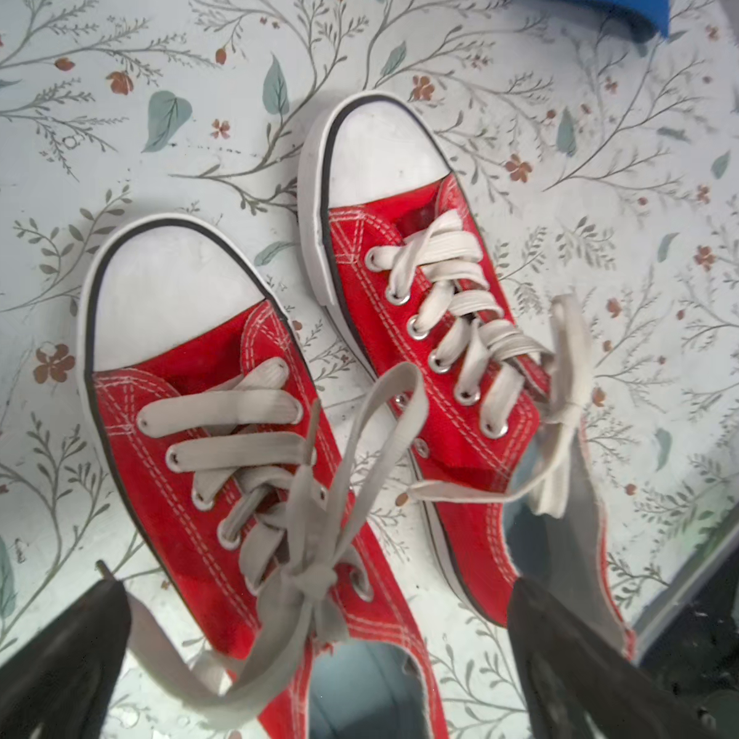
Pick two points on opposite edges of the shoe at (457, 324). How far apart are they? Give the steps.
Actual size ≈ 18.6 cm
Edges: (353, 96), (546, 516)
Apparent size = sqrt((546 - 353)^2 + (516 - 96)^2) = 462 px
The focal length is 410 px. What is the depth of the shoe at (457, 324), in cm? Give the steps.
Depth = focal length * actual size / apparent size = 410 * 18.6 / 462 = 16.5 cm
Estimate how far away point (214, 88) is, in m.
0.212
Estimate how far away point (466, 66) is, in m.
0.257
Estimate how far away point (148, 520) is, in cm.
15.1
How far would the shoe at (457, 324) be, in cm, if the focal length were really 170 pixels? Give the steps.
Depth = focal length * actual size / apparent size = 170 * 18.6 / 462 = 6.8 cm
